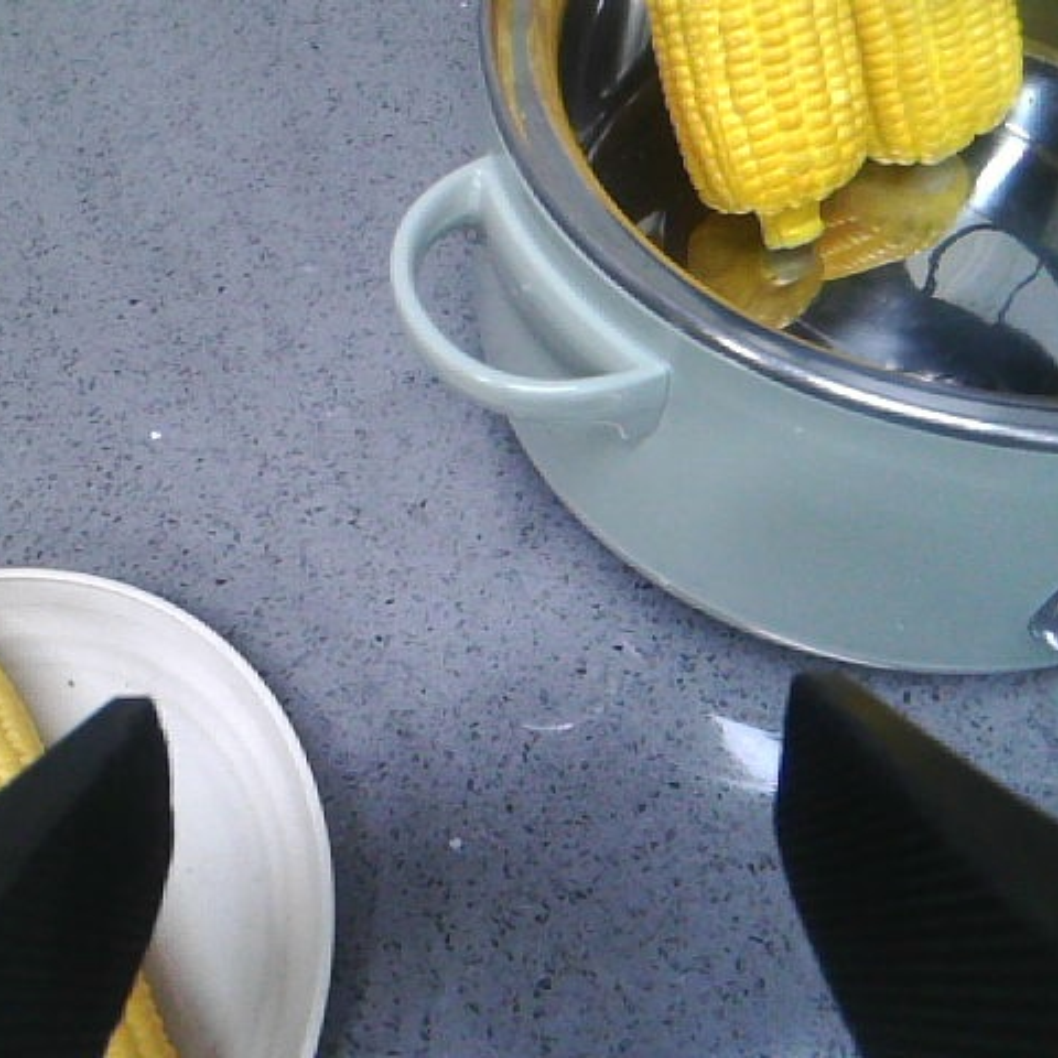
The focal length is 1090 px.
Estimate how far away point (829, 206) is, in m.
0.340
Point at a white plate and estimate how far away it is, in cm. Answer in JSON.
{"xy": [241, 953], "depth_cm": 27.9}
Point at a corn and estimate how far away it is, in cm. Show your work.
Pixel: (759, 76)
Edge pixels: (676, 131), (865, 100)
Size in the image = sqrt((865 - 676)**2 + (131 - 100)**2) = 192 px
Real size ~ 4.9 cm
Depth = focal length * real size / size in the image = 1090 * 4.9 / 192 = 27.8 cm
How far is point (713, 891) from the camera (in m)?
0.287
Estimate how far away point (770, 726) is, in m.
0.305
